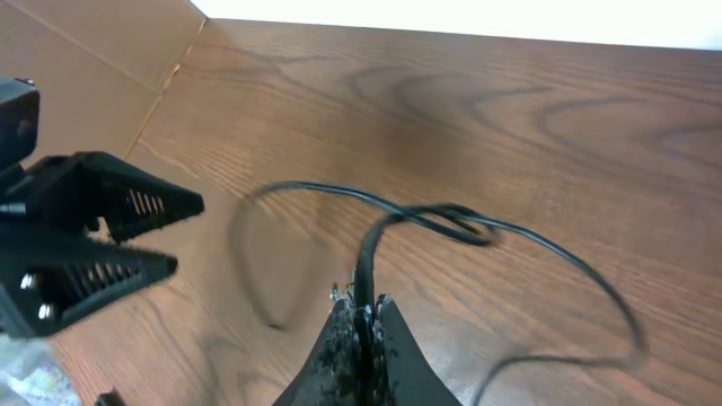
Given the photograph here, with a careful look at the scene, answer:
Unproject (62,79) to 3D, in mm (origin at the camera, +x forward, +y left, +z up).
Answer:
(721, 586, 242)

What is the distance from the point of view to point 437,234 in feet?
1.44

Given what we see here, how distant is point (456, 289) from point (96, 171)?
35.0cm

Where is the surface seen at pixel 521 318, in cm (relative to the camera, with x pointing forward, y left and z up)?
(36.9, -16.6, -11.9)

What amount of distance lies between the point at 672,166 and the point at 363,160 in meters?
0.34

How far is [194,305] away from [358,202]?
325 mm

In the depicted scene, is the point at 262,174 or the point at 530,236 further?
the point at 262,174

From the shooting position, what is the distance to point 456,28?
0.51 metres

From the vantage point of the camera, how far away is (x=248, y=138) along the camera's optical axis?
661mm

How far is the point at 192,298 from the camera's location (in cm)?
60.0

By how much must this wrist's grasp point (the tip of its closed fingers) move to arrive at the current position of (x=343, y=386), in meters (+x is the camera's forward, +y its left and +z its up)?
(-0.033, 0.002, 0.004)

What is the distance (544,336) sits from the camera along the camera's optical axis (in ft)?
1.16

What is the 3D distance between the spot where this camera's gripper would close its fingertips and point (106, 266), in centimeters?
17.3

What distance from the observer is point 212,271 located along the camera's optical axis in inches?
23.50

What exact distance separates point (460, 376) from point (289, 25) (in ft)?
2.19

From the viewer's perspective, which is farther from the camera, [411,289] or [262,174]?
[262,174]

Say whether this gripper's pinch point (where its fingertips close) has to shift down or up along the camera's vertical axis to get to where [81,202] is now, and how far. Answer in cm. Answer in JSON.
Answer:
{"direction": "up", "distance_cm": 3.4}

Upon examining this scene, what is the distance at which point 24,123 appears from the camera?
19.6cm

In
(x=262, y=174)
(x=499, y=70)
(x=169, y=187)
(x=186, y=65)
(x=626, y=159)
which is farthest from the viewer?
(x=186, y=65)

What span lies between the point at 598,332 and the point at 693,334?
6.7 centimetres

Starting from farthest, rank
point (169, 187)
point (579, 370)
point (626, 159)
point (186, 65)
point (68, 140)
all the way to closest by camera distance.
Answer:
point (186, 65), point (68, 140), point (626, 159), point (579, 370), point (169, 187)

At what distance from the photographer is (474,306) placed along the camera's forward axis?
0.39m

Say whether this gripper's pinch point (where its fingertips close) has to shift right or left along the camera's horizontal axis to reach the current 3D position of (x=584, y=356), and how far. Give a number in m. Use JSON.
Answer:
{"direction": "right", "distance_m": 0.210}

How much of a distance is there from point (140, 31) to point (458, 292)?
33.34 inches

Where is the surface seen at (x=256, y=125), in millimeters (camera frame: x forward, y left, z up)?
(661, 182, 137)

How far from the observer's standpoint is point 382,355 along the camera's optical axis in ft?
0.23

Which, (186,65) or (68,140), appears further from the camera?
(186,65)
